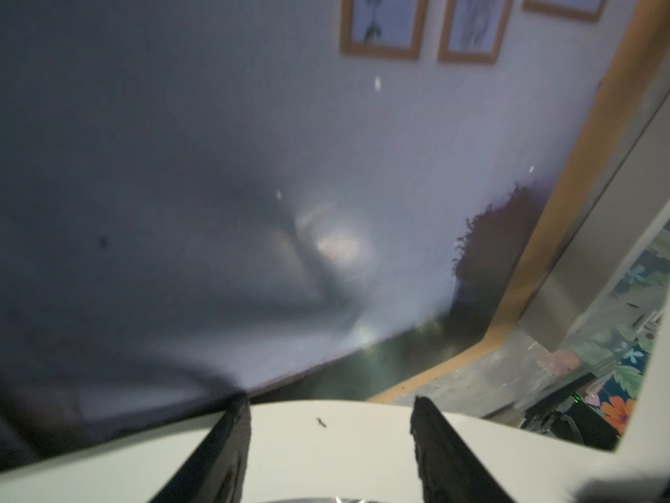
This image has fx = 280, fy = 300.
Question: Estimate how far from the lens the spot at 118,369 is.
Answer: 6.9 cm

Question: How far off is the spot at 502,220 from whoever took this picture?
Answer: 11.6 cm

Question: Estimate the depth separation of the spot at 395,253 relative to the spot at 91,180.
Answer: 4.6 cm

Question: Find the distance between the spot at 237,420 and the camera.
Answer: 8.2 cm

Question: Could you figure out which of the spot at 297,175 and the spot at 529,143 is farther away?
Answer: the spot at 529,143

